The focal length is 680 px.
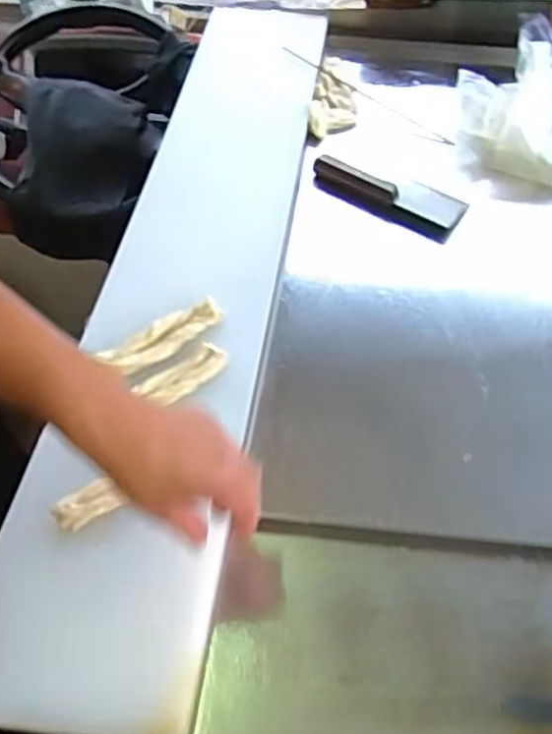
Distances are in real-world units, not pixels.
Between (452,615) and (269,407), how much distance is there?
0.255m

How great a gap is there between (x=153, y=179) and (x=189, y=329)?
404mm

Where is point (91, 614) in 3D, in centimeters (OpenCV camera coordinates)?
(-13.6, 18.4, 52.3)

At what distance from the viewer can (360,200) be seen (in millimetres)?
839

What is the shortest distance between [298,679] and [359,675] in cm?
4.6

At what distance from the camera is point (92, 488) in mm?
582

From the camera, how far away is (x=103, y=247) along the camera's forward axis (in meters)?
1.013

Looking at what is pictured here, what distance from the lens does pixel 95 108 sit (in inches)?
41.25

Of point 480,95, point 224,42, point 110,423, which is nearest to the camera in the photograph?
point 110,423

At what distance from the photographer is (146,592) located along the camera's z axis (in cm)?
52.4

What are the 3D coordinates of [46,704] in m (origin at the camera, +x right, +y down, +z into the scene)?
(-0.157, 0.232, 0.489)

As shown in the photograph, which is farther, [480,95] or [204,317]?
[480,95]

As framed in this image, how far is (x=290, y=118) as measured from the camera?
94.5 cm

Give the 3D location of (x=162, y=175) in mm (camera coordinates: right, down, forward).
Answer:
(-163, -281, 1001)

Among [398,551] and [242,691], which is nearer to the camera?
[242,691]

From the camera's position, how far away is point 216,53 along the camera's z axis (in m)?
1.027

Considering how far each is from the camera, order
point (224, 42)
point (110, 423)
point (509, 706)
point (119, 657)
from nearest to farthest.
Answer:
point (110, 423) → point (119, 657) → point (509, 706) → point (224, 42)

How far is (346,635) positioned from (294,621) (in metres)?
0.043

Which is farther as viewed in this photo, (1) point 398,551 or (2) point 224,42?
(2) point 224,42

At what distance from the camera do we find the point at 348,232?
92.5 cm

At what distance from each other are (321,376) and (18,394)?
332mm

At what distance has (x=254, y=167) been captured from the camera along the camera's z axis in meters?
0.973

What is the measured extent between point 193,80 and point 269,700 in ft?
2.825
